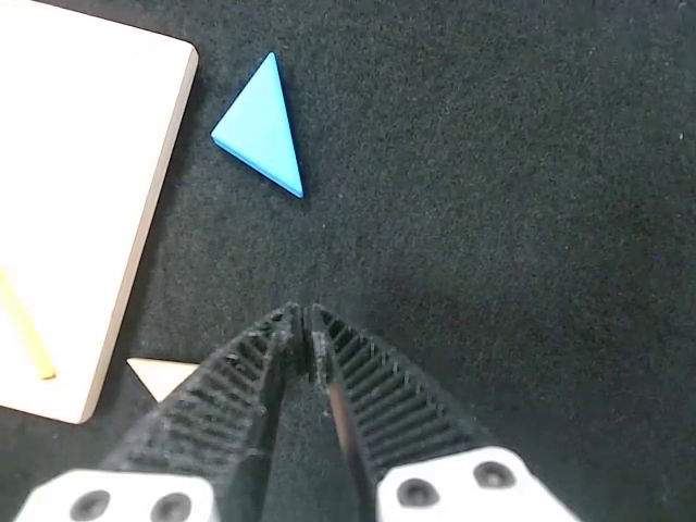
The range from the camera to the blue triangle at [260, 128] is 15.5 cm.
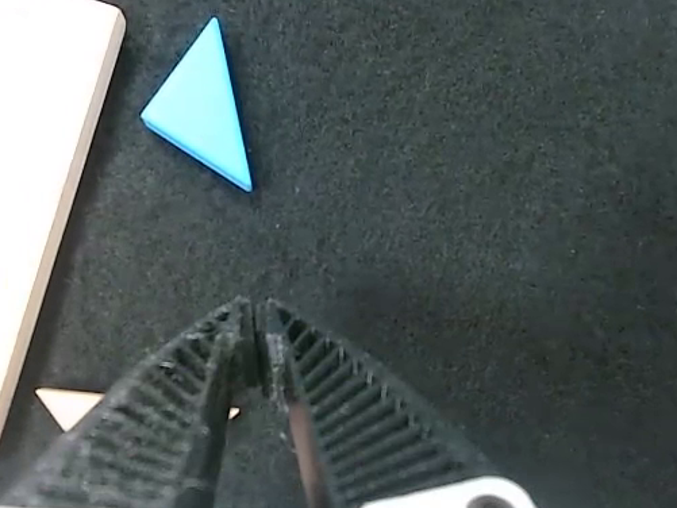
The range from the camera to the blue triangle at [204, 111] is 15.7 cm.
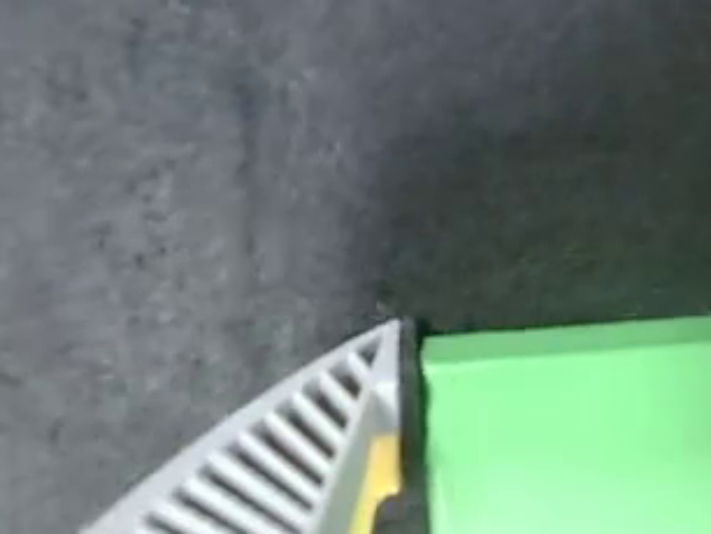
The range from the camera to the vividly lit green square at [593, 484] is 12.7 cm.
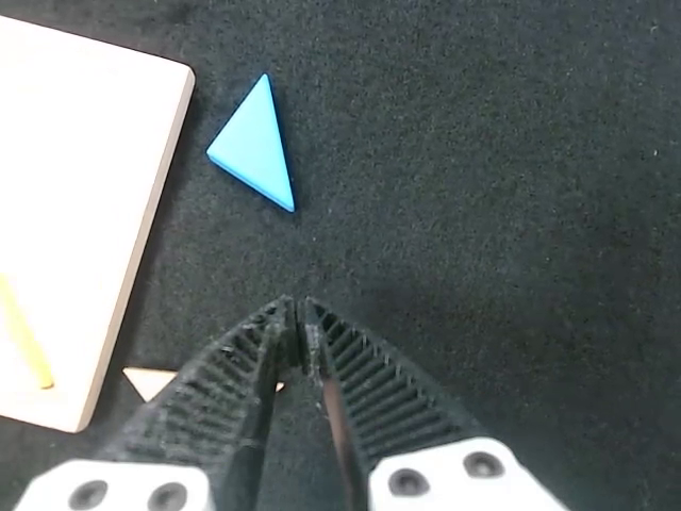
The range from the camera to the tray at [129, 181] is 15.6 cm.
